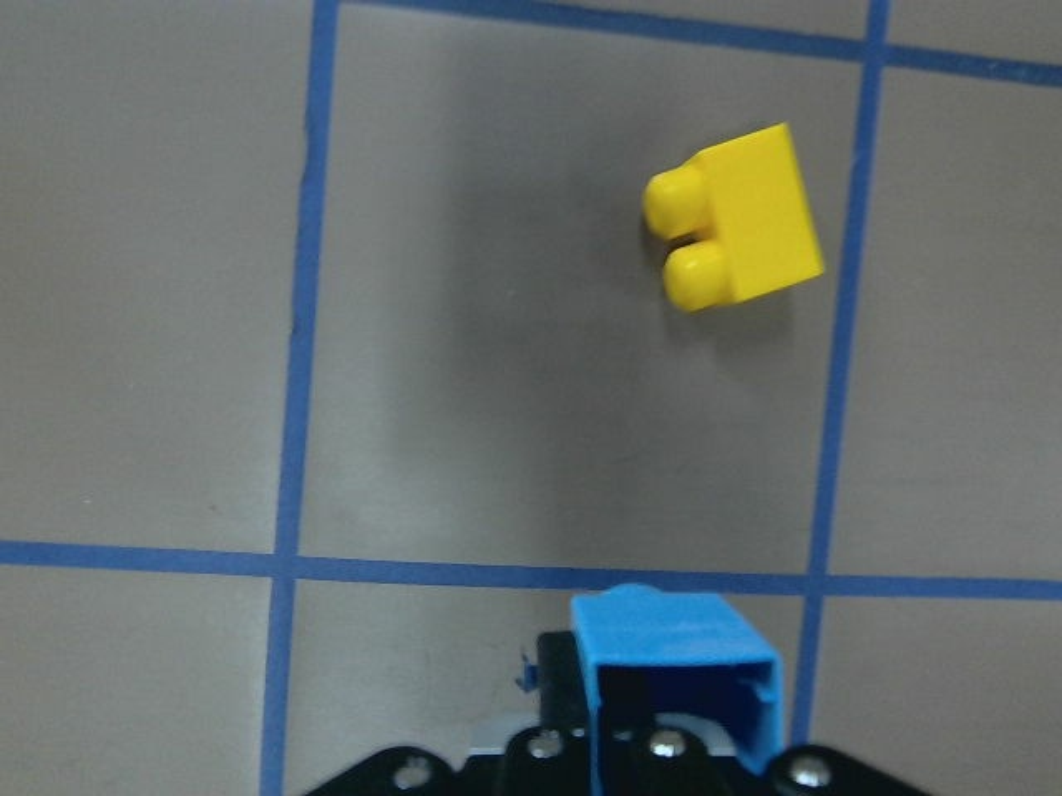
Question: Reading the picture downward from its upper edge, which comes last, the blue block seen at (674, 680) or the yellow block seen at (740, 241)? Format: JSON
Answer: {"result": "the blue block"}

Question: The yellow block seen at (740, 241) would linger in the frame longest under a pan in which direction, right or left? Format: JSON
Answer: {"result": "right"}

